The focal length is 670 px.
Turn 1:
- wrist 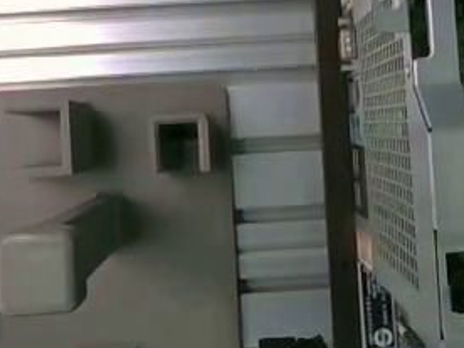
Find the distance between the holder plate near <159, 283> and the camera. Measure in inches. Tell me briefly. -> Roughly 15.1 inches from the viewpoint.
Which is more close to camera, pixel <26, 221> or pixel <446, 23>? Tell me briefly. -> It looks like pixel <446, 23> is nearer.
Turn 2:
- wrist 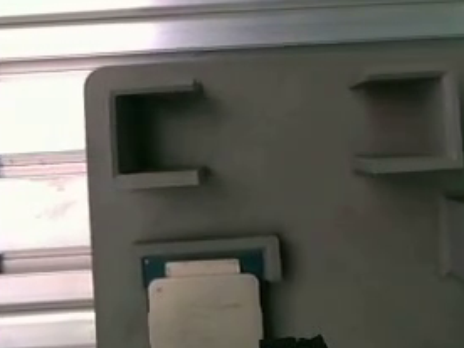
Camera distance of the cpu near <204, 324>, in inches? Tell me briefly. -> Close to 10.3 inches.
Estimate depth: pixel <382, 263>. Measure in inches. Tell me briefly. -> It's roughly 10.9 inches from the lens.
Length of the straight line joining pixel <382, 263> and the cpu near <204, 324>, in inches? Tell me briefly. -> I get 3.0 inches.
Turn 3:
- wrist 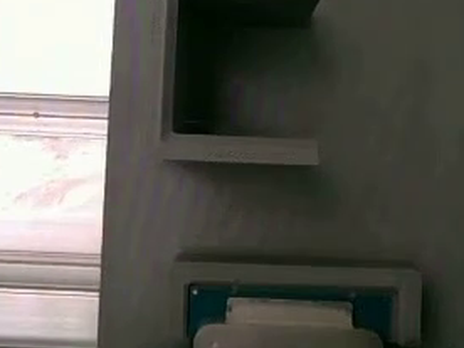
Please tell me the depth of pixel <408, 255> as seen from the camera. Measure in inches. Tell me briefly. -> I'd say 6.6 inches.
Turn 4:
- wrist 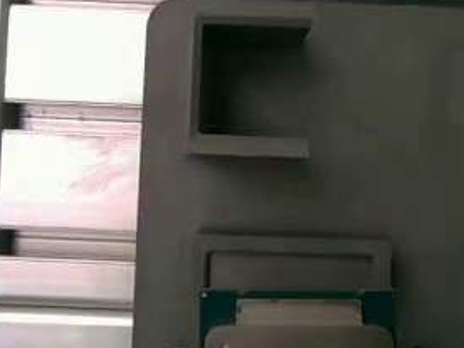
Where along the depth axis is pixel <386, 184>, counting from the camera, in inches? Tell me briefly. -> Depth: 8.2 inches.
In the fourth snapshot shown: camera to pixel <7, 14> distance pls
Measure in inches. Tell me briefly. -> About 8.4 inches from the camera.
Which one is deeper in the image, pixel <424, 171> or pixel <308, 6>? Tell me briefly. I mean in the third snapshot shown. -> Pixel <424, 171> lies farther out.
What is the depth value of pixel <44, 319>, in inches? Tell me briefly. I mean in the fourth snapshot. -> That's 8.5 inches.
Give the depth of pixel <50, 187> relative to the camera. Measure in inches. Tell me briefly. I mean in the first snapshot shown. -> 14.9 inches, roughly.
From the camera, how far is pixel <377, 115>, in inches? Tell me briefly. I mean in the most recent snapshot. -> 8.1 inches from the camera.
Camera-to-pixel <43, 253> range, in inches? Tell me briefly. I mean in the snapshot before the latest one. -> 6.9 inches from the camera.
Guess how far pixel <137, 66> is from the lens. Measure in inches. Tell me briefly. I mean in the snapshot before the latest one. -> The depth is 6.5 inches.
